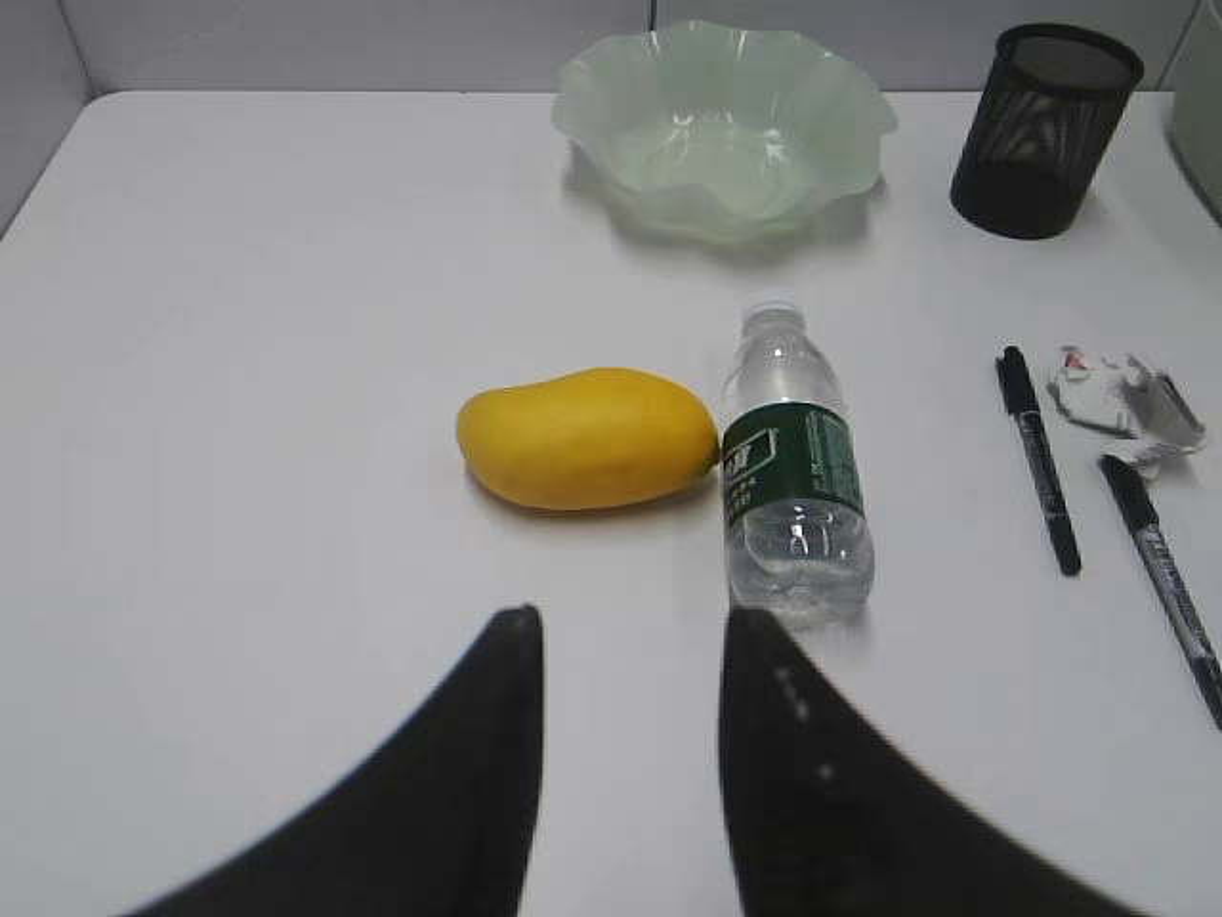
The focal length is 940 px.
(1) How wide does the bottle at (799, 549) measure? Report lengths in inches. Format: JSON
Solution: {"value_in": 2.2}
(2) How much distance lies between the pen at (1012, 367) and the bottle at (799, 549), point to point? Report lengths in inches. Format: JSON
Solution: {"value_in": 8.2}
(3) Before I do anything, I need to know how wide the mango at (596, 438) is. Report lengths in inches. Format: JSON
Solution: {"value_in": 2.5}
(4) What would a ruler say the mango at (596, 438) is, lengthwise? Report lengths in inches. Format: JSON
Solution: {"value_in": 4.4}
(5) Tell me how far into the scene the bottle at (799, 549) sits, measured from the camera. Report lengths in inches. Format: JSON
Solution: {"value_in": 14.7}
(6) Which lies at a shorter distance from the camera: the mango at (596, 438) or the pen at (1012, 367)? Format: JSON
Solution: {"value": "mango"}
